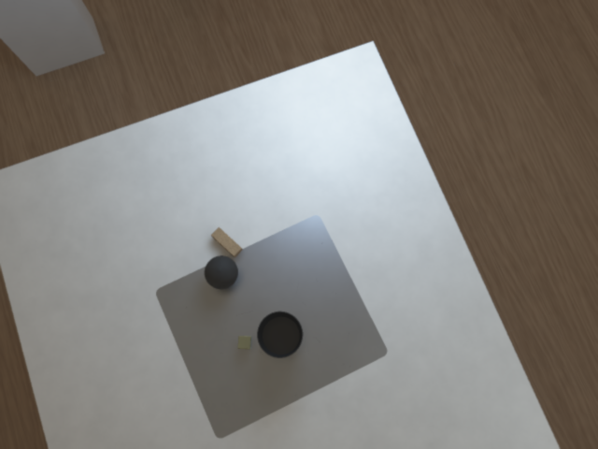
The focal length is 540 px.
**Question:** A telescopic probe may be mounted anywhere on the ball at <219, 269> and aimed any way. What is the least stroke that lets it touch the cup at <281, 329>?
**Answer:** About 96 mm.

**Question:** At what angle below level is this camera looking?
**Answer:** About 77°.

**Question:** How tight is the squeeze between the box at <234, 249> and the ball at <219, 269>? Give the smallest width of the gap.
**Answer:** About 10 mm.

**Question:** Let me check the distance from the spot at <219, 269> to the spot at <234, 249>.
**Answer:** About 72 mm.

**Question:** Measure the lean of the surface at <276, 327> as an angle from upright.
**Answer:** About 90°.

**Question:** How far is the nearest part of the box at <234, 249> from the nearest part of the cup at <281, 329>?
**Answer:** About 143 mm.

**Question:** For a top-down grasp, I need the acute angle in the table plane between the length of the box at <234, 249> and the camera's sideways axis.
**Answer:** About 42°.

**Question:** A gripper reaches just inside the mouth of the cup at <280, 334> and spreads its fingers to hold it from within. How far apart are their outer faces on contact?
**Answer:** About 82 mm.

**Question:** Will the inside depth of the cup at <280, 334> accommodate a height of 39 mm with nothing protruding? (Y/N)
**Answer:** Y.

